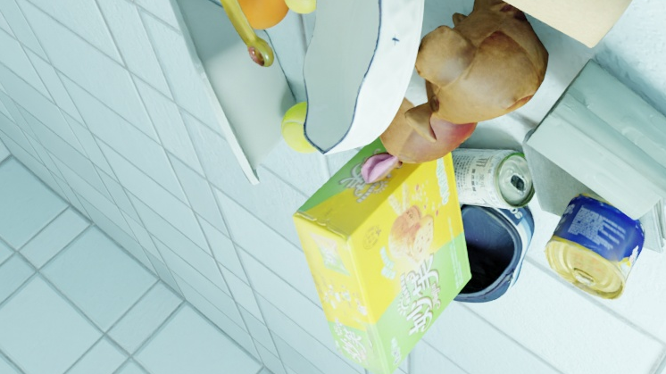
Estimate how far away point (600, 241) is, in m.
0.690
